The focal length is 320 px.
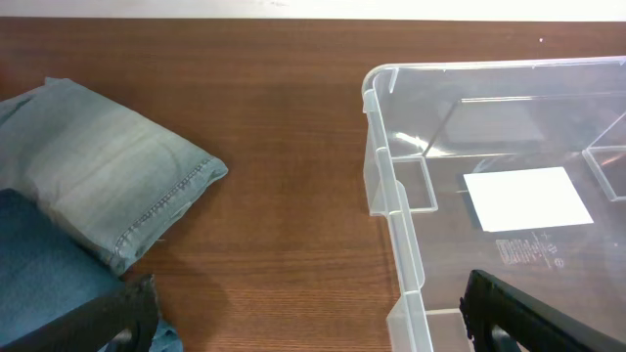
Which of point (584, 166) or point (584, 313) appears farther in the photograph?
point (584, 166)

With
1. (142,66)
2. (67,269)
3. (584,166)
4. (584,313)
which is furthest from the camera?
(142,66)

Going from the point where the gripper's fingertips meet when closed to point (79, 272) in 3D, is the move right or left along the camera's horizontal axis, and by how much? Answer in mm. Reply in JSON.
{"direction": "left", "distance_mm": 197}

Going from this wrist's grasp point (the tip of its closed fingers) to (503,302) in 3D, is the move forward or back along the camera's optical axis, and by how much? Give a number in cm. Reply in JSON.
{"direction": "back", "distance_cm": 1.9}

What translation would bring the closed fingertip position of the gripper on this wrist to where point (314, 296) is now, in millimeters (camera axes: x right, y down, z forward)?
(2, 84, 216)

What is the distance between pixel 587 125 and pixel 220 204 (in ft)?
1.38

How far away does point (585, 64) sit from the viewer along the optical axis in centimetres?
27.9

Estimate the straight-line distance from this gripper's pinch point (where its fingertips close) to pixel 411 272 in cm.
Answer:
11.3

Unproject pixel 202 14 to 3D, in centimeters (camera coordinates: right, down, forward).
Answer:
(-18.2, -26.9, 52.1)

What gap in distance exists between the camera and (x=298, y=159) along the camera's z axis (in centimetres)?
39.0

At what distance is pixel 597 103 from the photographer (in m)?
0.32

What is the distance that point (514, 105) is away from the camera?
12.29 inches

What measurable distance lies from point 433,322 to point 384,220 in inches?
4.30

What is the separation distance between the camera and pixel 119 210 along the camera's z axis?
0.31 meters

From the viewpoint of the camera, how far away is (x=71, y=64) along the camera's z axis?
0.47 meters

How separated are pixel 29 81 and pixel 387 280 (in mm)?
558

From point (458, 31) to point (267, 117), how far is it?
0.35 meters

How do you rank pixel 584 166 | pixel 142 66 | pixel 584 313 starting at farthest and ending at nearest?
pixel 142 66 → pixel 584 166 → pixel 584 313

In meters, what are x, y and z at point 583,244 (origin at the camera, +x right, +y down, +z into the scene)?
(0.287, 0.072, 0.333)

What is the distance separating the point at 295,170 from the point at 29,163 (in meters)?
0.28

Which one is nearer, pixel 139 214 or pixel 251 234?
pixel 139 214

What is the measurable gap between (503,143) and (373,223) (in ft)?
0.59

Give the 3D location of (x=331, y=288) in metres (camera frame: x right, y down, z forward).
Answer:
(0.018, 0.111, 0.315)

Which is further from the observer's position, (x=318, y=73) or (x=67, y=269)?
(x=318, y=73)

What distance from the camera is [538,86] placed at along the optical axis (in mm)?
295

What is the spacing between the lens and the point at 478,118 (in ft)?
1.07

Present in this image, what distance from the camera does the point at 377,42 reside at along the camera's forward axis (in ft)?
1.64
